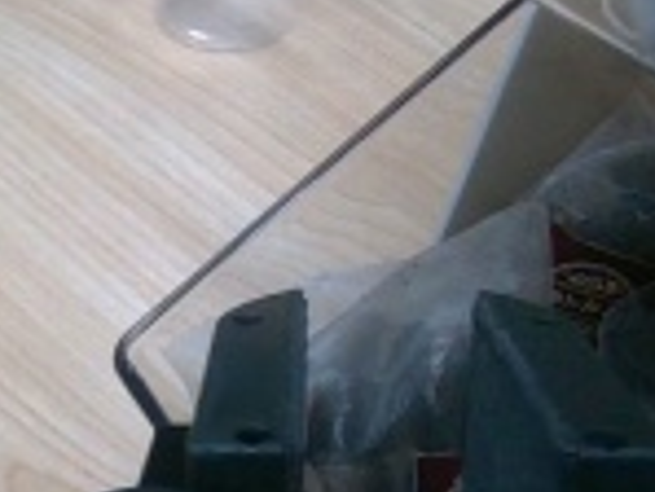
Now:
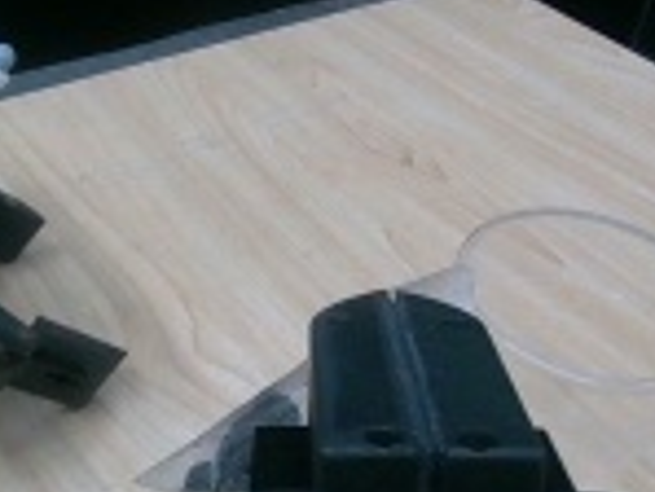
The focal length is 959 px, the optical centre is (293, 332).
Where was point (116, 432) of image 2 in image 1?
out of view
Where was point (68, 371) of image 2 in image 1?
out of view
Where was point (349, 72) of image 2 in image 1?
out of view
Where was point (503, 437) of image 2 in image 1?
on the gripper
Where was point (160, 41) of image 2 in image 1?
out of view
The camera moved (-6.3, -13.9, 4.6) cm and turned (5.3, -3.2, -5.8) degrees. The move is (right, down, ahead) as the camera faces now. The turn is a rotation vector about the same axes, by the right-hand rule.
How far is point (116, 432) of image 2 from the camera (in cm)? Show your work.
Same point in image 1: out of view, so can't triangulate
Depth by eye ≈ 31.8 cm
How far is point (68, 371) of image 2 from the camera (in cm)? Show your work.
Same point in image 1: out of view, so can't triangulate
Depth by eye ≈ 29.8 cm
